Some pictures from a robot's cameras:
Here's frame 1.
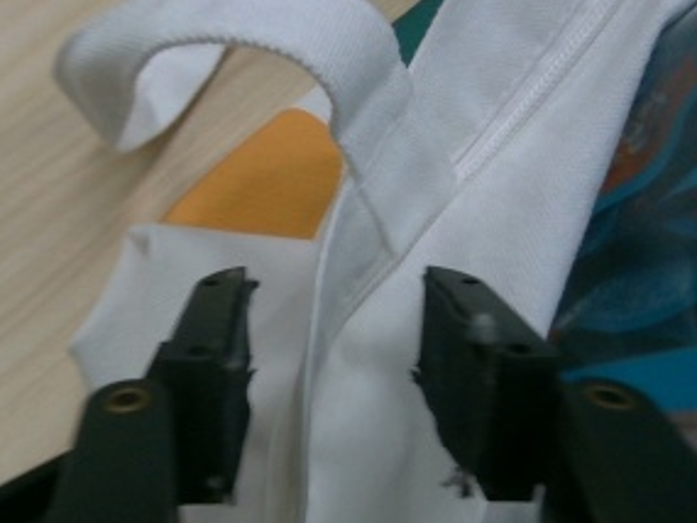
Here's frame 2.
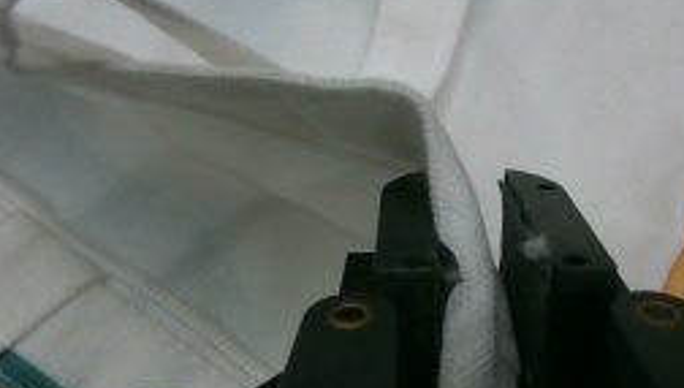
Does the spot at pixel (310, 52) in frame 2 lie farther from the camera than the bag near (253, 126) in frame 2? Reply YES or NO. YES
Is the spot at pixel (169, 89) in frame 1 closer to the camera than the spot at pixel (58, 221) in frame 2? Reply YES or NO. NO
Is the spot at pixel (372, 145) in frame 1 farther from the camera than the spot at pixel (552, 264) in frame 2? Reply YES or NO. YES
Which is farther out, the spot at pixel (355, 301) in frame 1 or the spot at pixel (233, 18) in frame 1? spot at pixel (355, 301) in frame 1
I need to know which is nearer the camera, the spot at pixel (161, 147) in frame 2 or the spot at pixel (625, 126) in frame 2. spot at pixel (161, 147) in frame 2
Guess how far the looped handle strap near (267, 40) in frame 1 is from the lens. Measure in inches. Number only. 4
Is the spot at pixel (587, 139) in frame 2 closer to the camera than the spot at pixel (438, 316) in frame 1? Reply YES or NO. NO
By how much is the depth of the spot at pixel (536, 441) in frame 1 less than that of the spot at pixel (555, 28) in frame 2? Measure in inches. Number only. 3
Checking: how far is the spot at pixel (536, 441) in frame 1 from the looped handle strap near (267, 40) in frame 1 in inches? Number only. 3
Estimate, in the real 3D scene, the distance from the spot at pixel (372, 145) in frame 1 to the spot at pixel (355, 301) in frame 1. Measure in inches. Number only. 2
